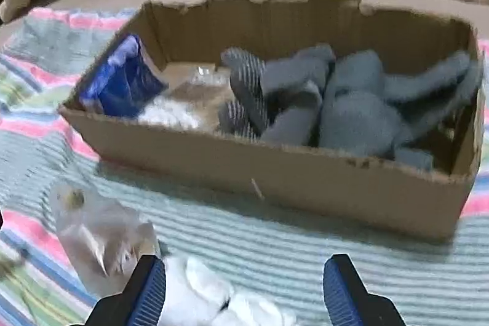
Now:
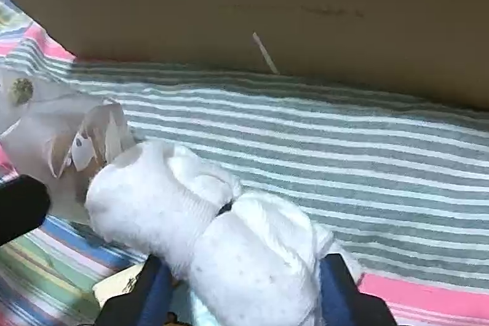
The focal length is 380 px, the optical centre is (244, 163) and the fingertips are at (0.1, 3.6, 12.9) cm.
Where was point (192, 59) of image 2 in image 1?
[201, 181]
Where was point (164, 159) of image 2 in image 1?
[183, 270]
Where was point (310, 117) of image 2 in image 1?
[285, 238]
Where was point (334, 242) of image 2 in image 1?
[296, 324]
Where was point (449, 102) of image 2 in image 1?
[382, 229]
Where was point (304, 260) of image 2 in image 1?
out of view
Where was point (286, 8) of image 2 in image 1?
[276, 172]
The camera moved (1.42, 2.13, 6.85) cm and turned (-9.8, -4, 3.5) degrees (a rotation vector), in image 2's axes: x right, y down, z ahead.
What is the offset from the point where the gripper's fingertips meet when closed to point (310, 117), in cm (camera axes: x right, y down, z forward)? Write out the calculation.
Match in image 1: (285, 238)
Lens distortion: small
Corrected for the turn = (285, 238) rotated by (9.8, 4, -3.5) degrees = (314, 169)
Shift in y = 169 − 117 = 52 px
Pixels from centre = 169 − 163 = 6 px
Depth = (focal length × move down − pixels from centre × move ahead) ÷ shift = (380 × 2.13 − 6 × 6.85) ÷ 52 = (809.4 − 41.1) ÷ 52 = 768.3 ÷ 52 = 14.8 cm
Right of the camera = (x − centre x) × depth ÷ focal length = (310 − 244) × 14.8 ÷ 380 = 2.6 cm
Down from the camera = (y − centre y) × depth ÷ focal length = (117 − 163) × 14.8 ÷ 380 = -1.8 cm
Offset = (right, down, depth) − fingertips = (2.6, -1.8, 14.8) − (0.1, 3.6, 12.9) = (2.5, -5.4, 1.9) cm
Would the fingertips close on that exact spot? no
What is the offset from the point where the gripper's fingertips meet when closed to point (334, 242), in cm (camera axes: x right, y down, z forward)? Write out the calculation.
Match in image 1: (296, 324)
Lens distortion: too large to triangulate
Estimated depth ≈ 12.0 cm
Right of the camera = (x − centre x) × depth ÷ focal length = (334 − 244) × 12.0 ÷ 380 = 2.8 cm
Down from the camera = (y − centre y) × depth ÷ focal length = (242 − 163) × 12.0 ÷ 380 = 2.5 cm
Offset = (right, down, depth) − fingertips = (2.8, 2.5, 12.0) − (0.1, 3.6, 12.9) = (2.7, -1.1, -0.9) cm
Would the fingertips close on that exact spot? maybe
